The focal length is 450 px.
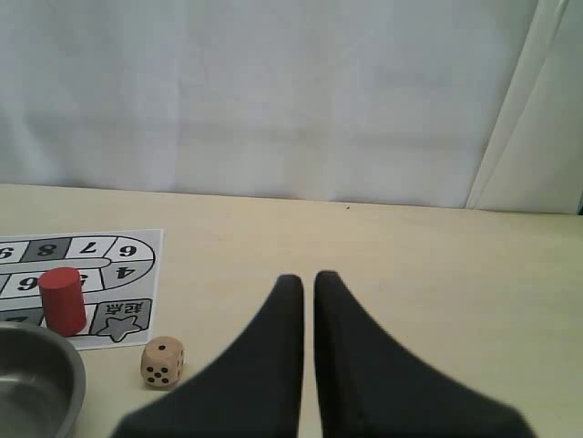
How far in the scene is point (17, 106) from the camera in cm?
66.6

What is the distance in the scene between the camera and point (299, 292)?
10.1 cm

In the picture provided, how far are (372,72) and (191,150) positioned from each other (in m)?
0.294

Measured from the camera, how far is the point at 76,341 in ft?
1.356

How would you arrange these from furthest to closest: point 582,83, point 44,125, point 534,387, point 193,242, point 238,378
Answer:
point 44,125
point 582,83
point 193,242
point 534,387
point 238,378

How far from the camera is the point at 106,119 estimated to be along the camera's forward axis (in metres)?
0.675

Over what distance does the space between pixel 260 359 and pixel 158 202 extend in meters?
0.646

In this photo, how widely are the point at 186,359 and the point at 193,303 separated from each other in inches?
3.06

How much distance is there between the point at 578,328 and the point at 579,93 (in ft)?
1.144

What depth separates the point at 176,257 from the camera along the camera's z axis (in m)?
0.549

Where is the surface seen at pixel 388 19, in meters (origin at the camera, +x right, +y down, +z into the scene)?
(0.131, -0.243, 0.607)

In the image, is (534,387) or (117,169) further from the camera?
(117,169)

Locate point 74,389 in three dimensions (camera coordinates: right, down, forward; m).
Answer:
(-0.150, 0.130, 0.315)

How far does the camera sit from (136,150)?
69.8cm

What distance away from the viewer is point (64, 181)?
2.373ft

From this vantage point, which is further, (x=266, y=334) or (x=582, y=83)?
(x=582, y=83)

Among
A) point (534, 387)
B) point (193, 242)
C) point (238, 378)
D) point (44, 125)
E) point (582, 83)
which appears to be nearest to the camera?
point (238, 378)

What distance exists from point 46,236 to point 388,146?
49.3 centimetres

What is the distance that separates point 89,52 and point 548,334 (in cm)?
66.2

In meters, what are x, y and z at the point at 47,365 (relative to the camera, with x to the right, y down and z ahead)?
(-0.191, 0.129, 0.357)

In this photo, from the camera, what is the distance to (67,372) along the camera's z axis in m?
0.338

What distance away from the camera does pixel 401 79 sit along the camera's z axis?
64.6 cm
